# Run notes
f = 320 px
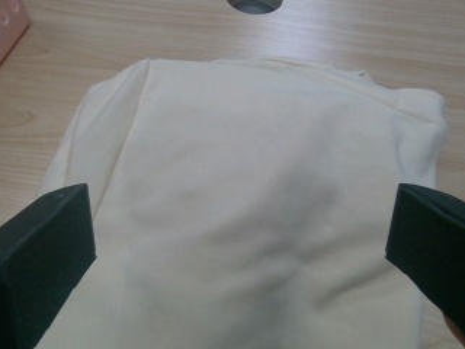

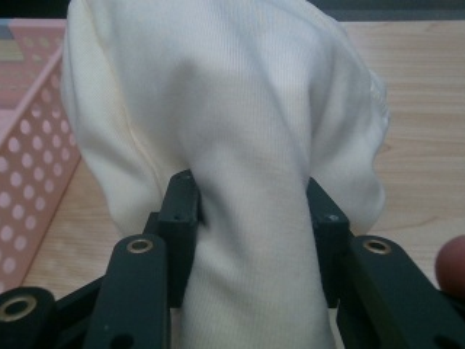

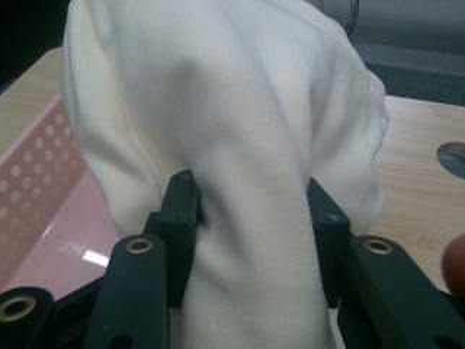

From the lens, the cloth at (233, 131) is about 7 cm away.
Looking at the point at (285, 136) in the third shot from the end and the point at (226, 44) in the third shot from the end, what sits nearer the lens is the point at (285, 136) in the third shot from the end.
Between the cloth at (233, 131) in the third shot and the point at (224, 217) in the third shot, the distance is 2 cm.
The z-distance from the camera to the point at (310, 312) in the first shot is 15 cm.
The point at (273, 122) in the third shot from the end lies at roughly 17 cm from the camera.
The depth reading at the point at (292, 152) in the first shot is 16 cm.
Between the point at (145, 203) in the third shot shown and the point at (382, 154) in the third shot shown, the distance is 30 cm.
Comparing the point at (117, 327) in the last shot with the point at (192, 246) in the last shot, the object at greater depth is the point at (192, 246) in the last shot.
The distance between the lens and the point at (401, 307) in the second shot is 6 cm.
